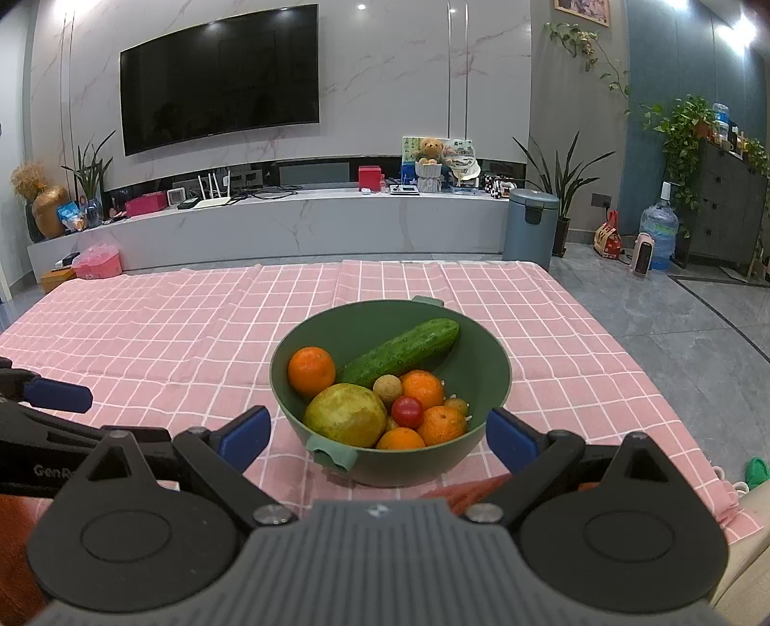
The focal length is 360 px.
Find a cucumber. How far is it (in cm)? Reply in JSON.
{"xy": [400, 353], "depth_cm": 33.1}
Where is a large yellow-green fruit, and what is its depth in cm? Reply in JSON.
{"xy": [345, 414], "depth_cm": 26.8}
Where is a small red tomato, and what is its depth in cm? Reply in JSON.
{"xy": [407, 412], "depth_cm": 28.5}
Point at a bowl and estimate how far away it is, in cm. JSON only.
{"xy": [486, 366], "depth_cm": 31.8}
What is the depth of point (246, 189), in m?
1.864
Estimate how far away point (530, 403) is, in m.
0.350
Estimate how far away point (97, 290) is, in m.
0.613
